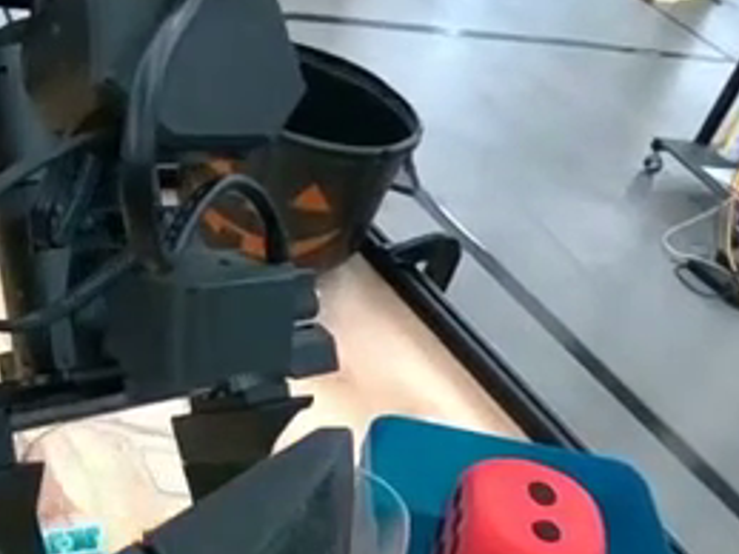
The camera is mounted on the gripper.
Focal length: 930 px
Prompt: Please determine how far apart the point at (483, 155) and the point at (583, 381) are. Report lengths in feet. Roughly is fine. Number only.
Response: 4

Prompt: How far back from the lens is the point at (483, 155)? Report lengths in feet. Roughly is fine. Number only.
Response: 12

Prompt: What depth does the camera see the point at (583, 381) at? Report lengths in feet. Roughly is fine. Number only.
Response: 8

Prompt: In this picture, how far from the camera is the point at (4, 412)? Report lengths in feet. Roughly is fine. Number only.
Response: 1

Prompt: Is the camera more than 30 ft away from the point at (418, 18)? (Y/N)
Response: N

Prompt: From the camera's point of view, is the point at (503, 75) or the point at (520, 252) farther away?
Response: point at (503, 75)

